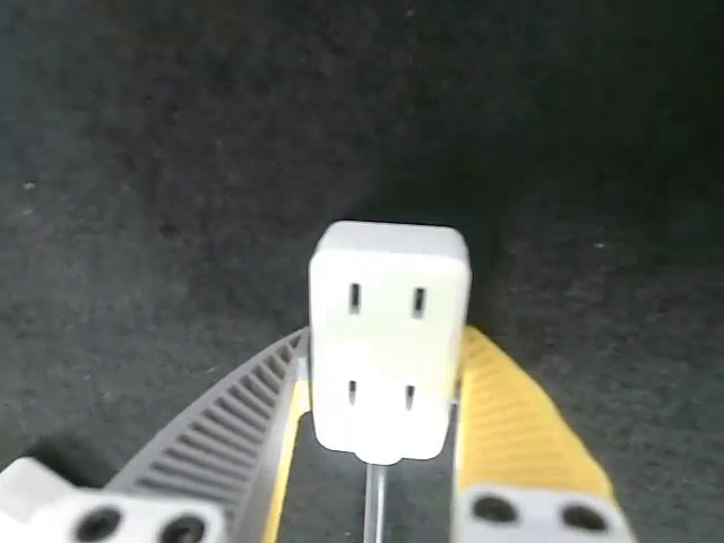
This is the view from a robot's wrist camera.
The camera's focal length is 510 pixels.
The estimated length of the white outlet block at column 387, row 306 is 2 inches.
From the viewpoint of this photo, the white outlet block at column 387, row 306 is 4 inches away.
